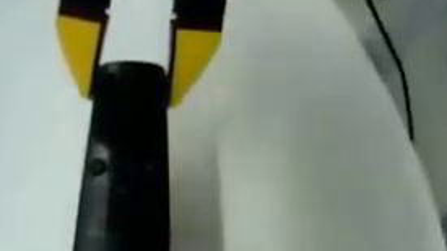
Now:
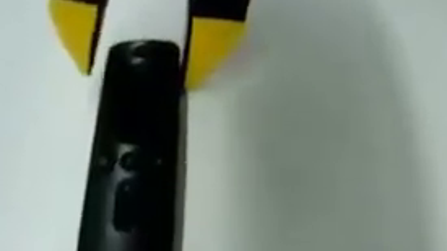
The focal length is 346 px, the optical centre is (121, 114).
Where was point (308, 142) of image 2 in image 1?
[12, 195]
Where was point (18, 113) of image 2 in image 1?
out of view
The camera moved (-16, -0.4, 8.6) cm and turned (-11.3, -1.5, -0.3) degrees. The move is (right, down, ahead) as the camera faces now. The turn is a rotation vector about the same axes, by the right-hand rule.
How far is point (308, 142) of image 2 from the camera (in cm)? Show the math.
Same point in image 1: (12, 195)
Lens distortion: too large to triangulate
Depth ≈ 14.9 cm
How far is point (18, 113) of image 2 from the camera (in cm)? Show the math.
Same point in image 1: out of view, so can't triangulate
Depth ≈ 18.7 cm
